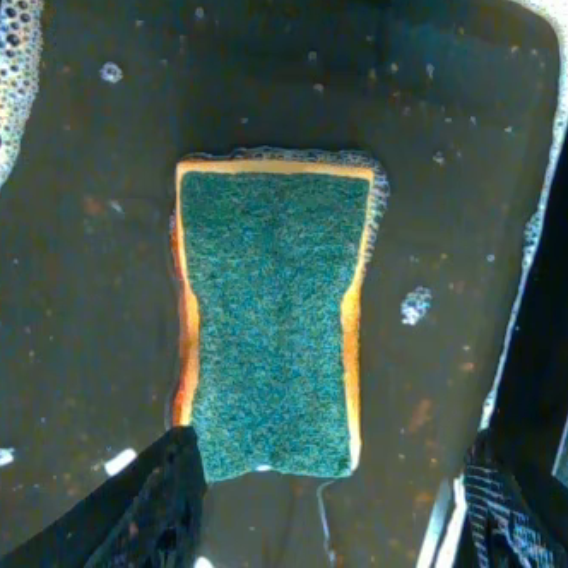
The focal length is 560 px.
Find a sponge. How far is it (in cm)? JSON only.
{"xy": [279, 211], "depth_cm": 14.8}
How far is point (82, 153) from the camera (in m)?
0.160
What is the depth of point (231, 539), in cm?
18.1
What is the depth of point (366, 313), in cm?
18.2
